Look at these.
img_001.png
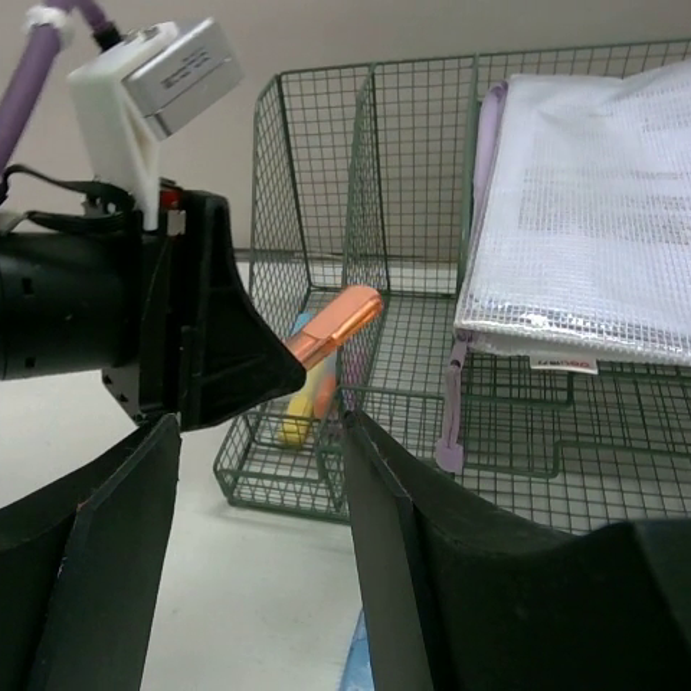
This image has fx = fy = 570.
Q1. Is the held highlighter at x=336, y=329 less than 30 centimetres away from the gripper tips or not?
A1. yes

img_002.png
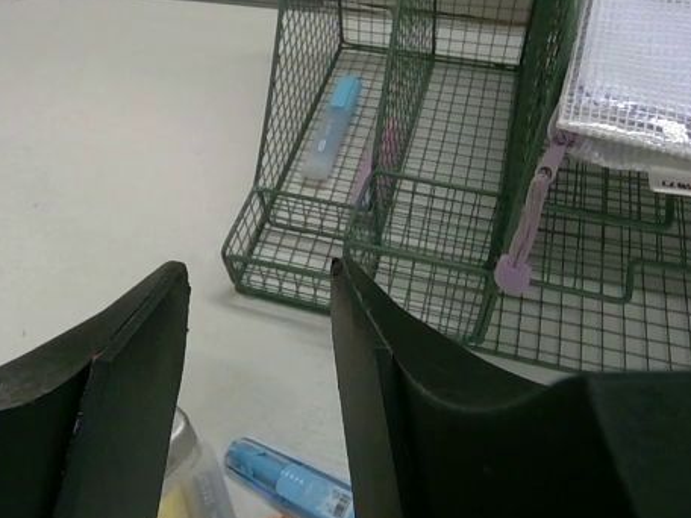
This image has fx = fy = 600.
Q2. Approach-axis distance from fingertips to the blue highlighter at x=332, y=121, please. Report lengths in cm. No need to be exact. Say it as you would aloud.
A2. thirty centimetres

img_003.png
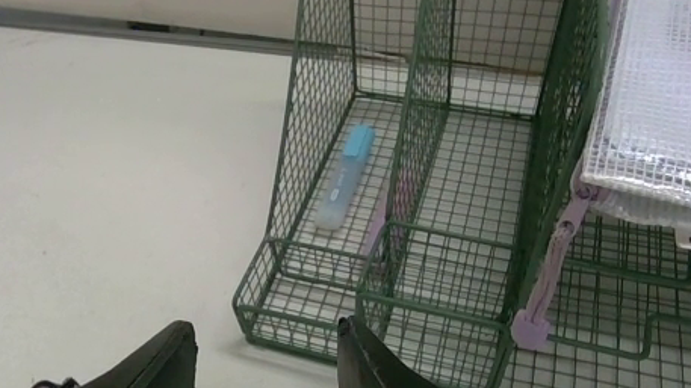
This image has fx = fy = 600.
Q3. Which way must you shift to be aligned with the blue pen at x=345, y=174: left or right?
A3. right

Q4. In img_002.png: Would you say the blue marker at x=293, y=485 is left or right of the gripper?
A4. right

